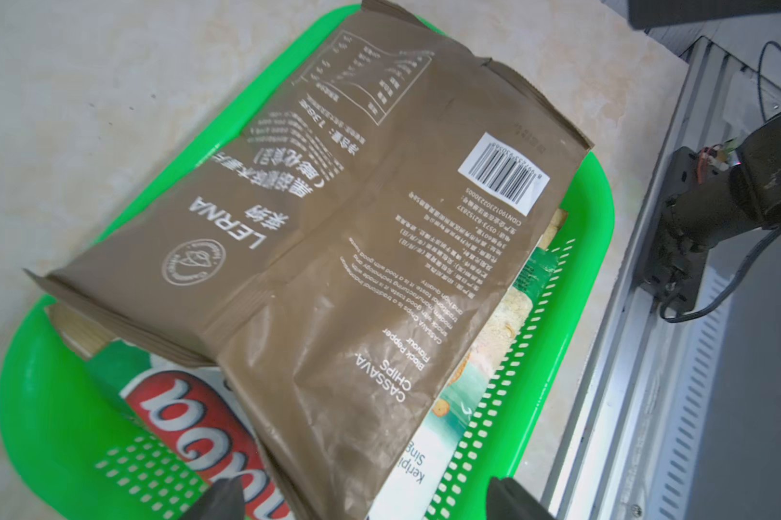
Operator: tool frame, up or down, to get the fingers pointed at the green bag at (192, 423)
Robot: down
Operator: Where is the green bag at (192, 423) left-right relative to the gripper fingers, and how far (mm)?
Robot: left by 73 mm
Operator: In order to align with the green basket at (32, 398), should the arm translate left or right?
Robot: left
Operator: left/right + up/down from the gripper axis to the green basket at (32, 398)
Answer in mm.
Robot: left by 160 mm, down by 24 mm
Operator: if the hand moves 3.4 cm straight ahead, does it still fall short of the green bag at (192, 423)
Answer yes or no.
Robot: yes
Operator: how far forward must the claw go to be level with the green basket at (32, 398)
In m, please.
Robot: 0.060 m
